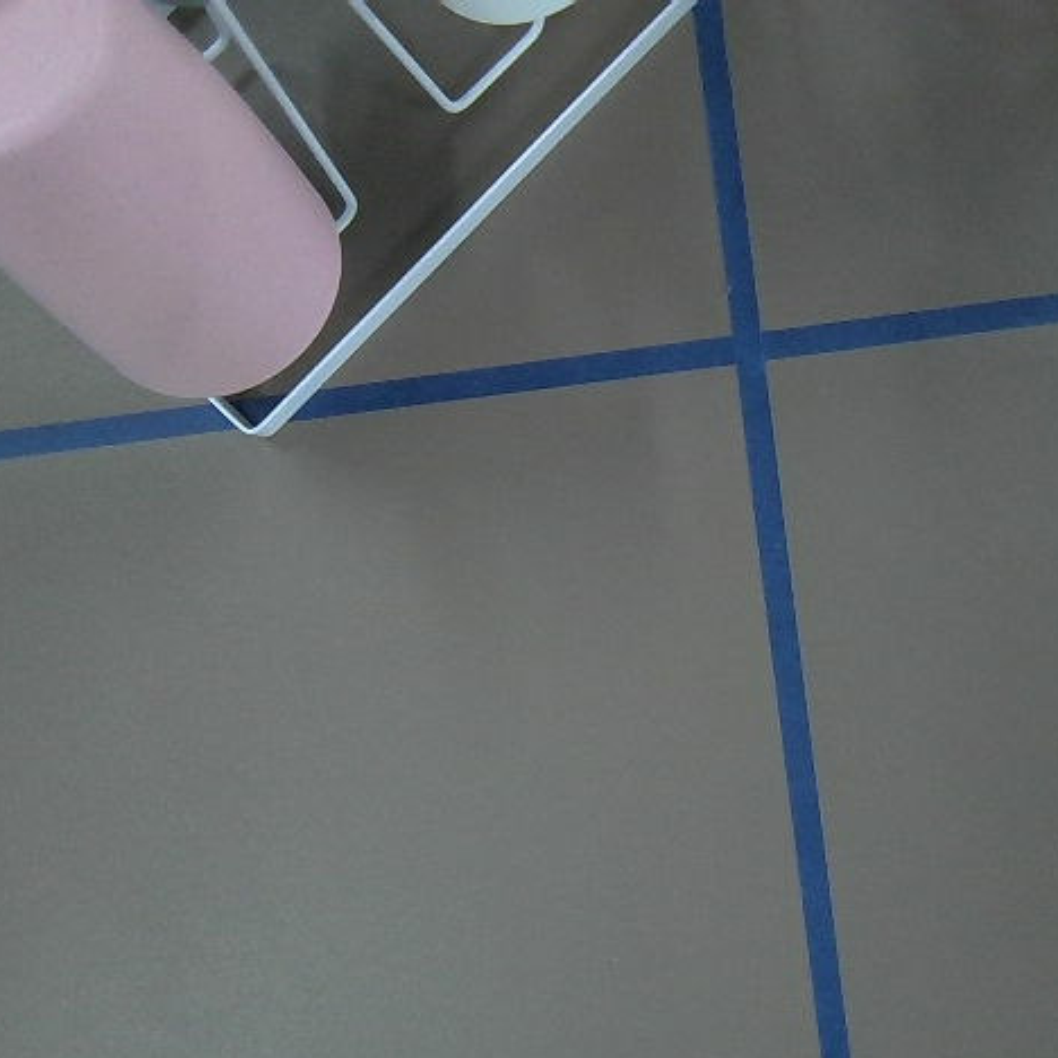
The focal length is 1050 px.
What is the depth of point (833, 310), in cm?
35.8
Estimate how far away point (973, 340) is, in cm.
35.7
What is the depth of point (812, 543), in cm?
36.0
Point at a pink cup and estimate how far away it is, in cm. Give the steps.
Location: (91, 152)
Edges: (1, 265), (210, 69)
Span in pixels = sqrt((210 - 1)^2 + (265 - 69)^2) = 287 px
Real span: about 6.6 cm
Depth = focal length * real span / span in pixels = 1050 * 6.6 / 287 = 24.1 cm
